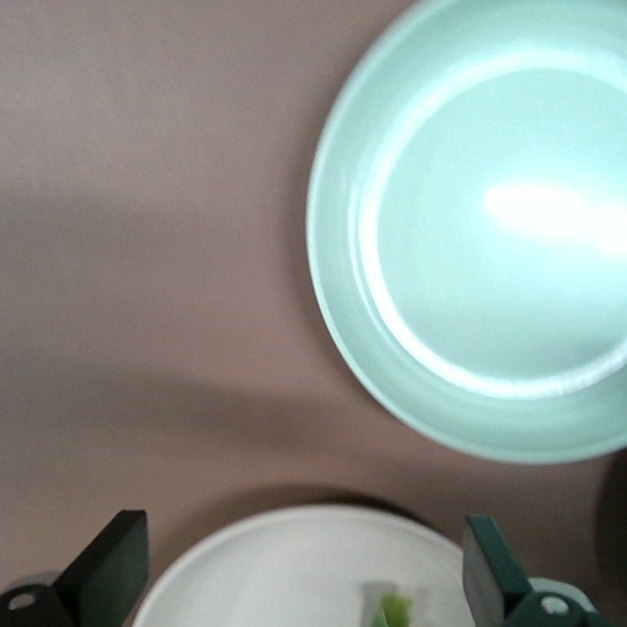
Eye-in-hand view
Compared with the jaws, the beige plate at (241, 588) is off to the left.
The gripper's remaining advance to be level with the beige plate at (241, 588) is 10.1 centimeters.
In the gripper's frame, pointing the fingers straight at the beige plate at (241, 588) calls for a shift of 4.0 centimeters to the left and 7.4 centimeters down.
